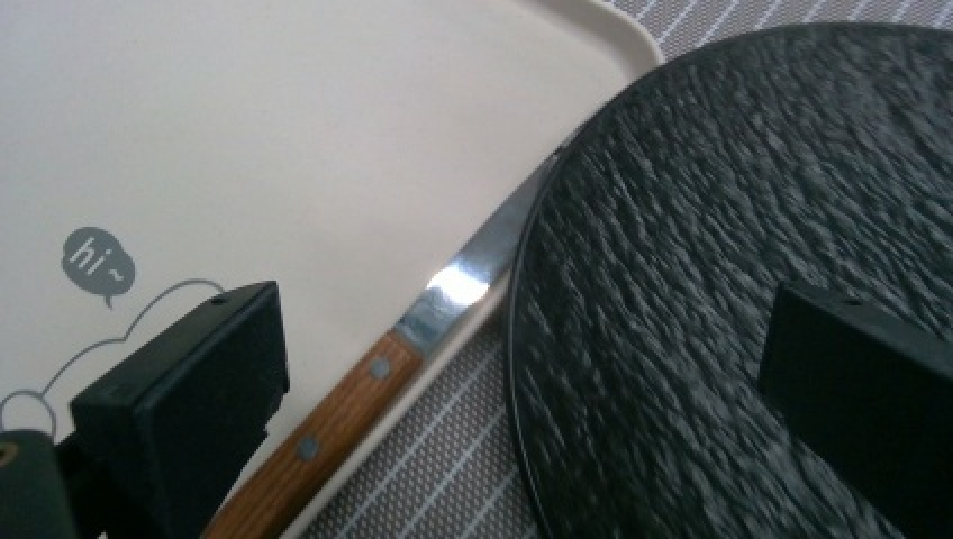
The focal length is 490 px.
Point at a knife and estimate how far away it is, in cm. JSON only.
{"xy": [268, 499], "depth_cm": 12.3}
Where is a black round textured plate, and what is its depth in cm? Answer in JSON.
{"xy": [756, 174], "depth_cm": 14.8}
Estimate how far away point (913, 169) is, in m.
0.15
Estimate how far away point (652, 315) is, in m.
0.13
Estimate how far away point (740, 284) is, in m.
0.14
